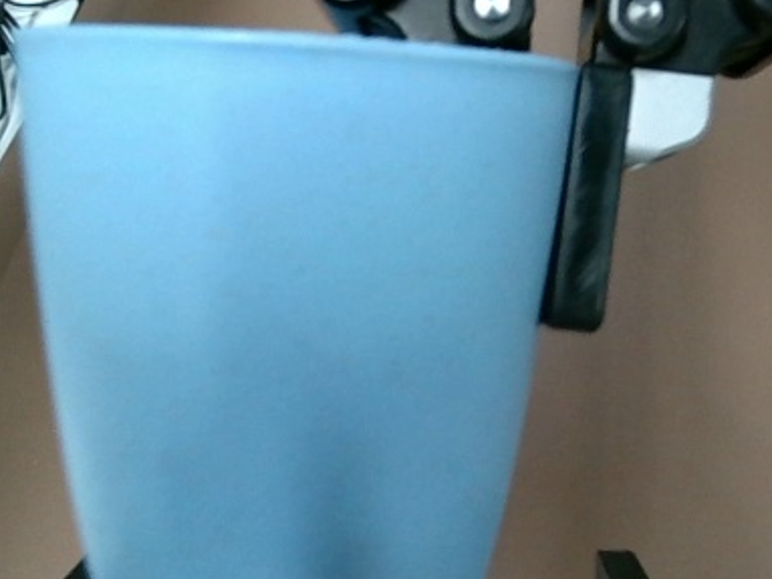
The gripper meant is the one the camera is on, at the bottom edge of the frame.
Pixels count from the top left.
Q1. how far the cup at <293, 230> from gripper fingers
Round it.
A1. 10 centimetres

